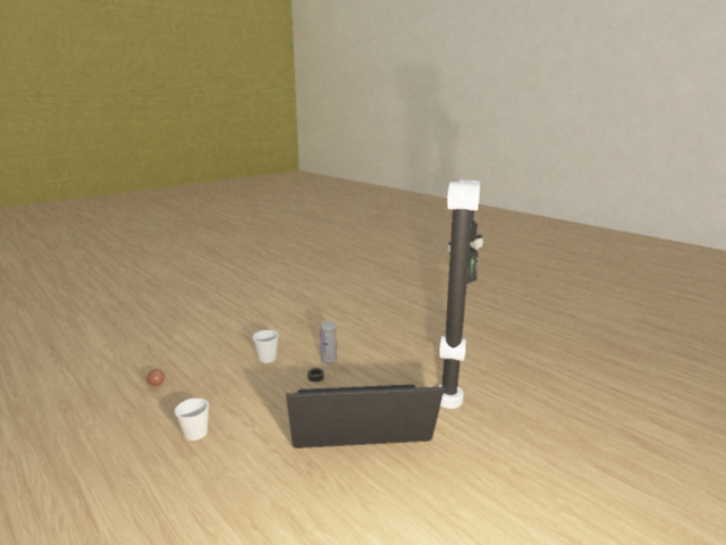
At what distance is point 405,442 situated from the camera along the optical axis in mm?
1189

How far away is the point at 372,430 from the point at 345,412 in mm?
109

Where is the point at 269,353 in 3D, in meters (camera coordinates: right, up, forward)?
(-0.306, -0.265, 1.531)

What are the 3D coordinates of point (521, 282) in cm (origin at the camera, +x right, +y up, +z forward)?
(74.8, -4.6, 221.6)

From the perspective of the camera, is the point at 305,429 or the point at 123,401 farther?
the point at 123,401

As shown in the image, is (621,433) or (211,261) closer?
(621,433)

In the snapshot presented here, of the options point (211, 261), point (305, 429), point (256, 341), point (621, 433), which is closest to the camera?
point (305, 429)

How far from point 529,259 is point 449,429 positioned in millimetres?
1525

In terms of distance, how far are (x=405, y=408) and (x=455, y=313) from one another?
0.275 metres

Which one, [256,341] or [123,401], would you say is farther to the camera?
[256,341]

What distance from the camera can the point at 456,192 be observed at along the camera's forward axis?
1.028 m

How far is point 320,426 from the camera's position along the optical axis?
1113 millimetres

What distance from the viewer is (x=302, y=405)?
1.051m

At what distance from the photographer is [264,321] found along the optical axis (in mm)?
1823

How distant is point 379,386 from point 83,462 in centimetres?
78.0

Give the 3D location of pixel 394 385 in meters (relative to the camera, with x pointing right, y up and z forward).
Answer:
(0.094, -0.339, 1.406)

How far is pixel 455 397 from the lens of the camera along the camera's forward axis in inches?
51.62

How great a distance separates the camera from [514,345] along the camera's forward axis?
1.654m

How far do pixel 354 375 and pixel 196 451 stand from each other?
1.681 feet

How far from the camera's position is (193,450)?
116.5cm

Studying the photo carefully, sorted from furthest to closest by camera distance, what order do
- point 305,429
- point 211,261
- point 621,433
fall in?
point 211,261 → point 621,433 → point 305,429

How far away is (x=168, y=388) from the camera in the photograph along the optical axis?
1.408 meters

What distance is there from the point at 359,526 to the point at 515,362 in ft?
2.661
